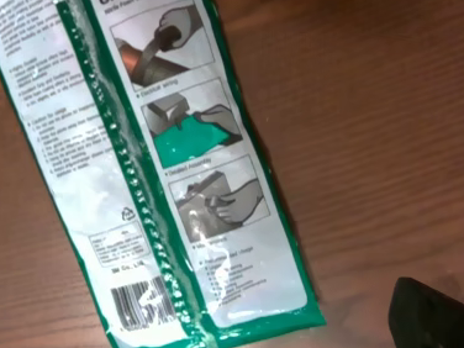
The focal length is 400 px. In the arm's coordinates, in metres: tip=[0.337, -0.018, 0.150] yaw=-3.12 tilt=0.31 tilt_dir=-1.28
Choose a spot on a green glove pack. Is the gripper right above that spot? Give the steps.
Green glove pack: pixel (100, 29)
Spot straight below the gripper: (199, 203)
Gap right in the picture ≈ -0.057 m
Gap up in the picture ≈ 0.099 m
Picture right, in the arm's axes = (cos(yaw), sin(yaw)) = (cos(-3.12), sin(-3.12)) = (-1.000, -0.022)
Picture up, in the arm's axes = (-sin(yaw), cos(yaw)) = (0.022, -1.000)
Move = gap right × picture right + gap up × picture up = -0.057 × (-1.000, -0.022) + 0.099 × (0.022, -1.000) = (0.059, -0.098) m
New position = tip + move = (0.337, -0.018) + (0.059, -0.098) = (0.396, -0.116) m
Distance to move = √(0.059² + (-0.098)²) = 0.114 m
Lined up (within 0.02 m)? 0.114 ≥ 0.02, so no
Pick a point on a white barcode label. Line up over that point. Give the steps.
White barcode label: pixel (141, 299)
Spot straight below the gripper: (199, 203)
Gap right in the picture ≈ -0.036 m
Gap up in the picture ≈ -0.064 m
Picture right, in the arm's axes = (cos(yaw), sin(yaw)) = (cos(-3.12), sin(-3.12)) = (-1.000, -0.022)
Picture up, in the arm's axes = (-sin(yaw), cos(yaw)) = (0.022, -1.000)
Move = gap right × picture right + gap up × picture up = -0.036 × (-1.000, -0.022) + (-0.064) × (0.022, -1.000) = (0.035, 0.065) m
New position = tip + move = (0.337, -0.018) + (0.035, 0.065) = (0.372, 0.047) m
Distance to move = √(0.035² + 0.065²) = 0.074 m
Lined up to begin with (within 0.02 m)? 0.074 ≥ 0.02, so no
